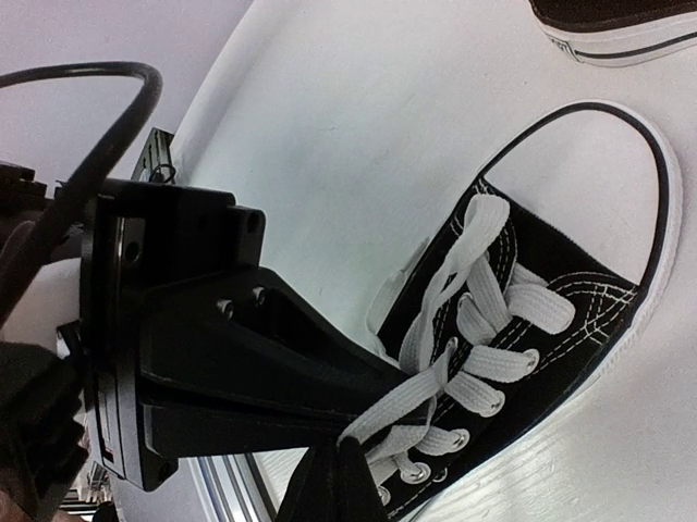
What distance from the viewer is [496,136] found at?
16.6cm

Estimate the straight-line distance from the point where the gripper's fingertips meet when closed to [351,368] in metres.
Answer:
0.027

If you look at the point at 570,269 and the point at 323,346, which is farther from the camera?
the point at 323,346

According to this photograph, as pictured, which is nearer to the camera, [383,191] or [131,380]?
[131,380]

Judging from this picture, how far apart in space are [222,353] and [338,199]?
0.546ft

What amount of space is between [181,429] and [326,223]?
0.174 metres

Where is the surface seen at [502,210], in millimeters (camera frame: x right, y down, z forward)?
(53, -17, 114)

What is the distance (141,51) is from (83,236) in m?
0.512

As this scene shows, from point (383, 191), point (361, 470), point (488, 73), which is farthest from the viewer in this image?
point (383, 191)

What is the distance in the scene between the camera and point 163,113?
528mm

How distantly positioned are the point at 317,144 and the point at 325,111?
0.027 metres

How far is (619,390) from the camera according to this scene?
11.0cm

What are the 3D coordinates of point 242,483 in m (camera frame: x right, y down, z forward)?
(-0.076, 0.170, 0.248)

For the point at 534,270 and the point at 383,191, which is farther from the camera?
the point at 383,191

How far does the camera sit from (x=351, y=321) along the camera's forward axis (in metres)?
0.214

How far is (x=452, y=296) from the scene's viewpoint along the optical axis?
122 mm

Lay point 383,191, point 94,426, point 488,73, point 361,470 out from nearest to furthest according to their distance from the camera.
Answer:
1. point 361,470
2. point 94,426
3. point 488,73
4. point 383,191

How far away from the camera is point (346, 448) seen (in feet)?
0.276

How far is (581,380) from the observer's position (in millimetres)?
99

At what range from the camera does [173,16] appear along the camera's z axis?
0.420 meters

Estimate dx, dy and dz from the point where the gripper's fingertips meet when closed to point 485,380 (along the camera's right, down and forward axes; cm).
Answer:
(4.1, -1.6, 0.9)

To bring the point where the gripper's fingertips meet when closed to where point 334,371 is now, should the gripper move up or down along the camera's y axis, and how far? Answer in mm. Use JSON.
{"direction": "up", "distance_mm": 22}

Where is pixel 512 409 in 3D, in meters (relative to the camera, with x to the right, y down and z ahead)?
(0.057, 0.048, 0.109)

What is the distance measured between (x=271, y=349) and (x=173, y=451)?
0.142 feet

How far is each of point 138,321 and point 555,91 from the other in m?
0.189

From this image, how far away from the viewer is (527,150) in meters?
0.119

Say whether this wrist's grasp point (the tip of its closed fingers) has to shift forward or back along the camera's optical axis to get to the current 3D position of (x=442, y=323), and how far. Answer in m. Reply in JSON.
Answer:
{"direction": "forward", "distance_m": 0.029}
